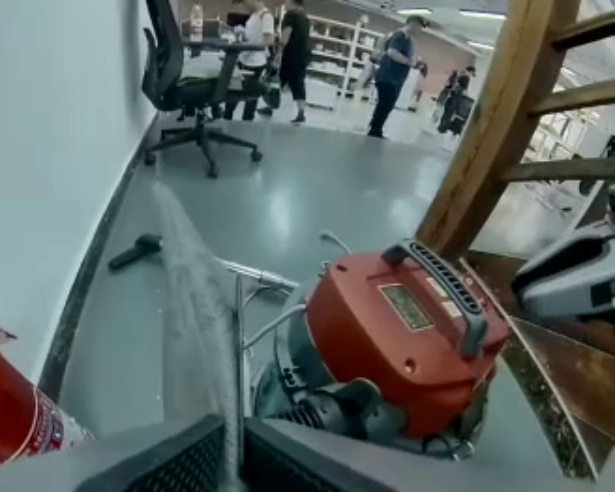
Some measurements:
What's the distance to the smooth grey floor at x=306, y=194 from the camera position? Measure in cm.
147 cm
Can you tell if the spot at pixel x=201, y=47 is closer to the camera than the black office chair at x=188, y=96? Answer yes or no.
no
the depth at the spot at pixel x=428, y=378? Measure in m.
0.23 m
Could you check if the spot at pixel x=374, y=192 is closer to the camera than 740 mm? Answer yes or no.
no
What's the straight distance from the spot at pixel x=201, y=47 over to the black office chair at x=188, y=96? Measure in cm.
56 cm
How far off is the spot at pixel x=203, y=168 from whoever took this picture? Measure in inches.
57 in
